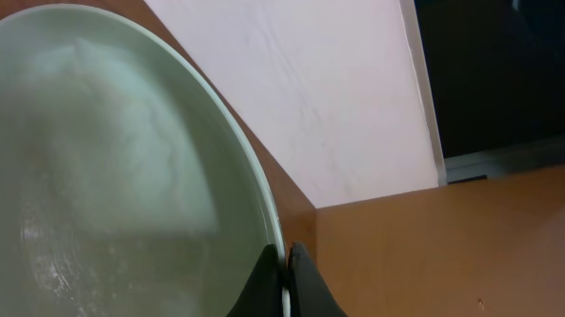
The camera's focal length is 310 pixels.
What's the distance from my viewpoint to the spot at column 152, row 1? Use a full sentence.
The camera sees the spot at column 152, row 1 at a depth of 47.1 centimeters.

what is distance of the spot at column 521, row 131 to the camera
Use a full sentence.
From where the picture was taken, the spot at column 521, row 131 is about 82.5 centimeters away.

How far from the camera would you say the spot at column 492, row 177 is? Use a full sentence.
From the lens, the spot at column 492, row 177 is about 81.1 centimeters away.

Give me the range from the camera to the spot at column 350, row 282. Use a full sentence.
The depth of the spot at column 350, row 282 is 81.4 centimeters.

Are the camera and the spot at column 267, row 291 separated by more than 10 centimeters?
No.

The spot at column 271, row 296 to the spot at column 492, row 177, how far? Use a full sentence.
Measured in 3D, the distance from the spot at column 271, row 296 to the spot at column 492, row 177 is 92.6 centimeters.

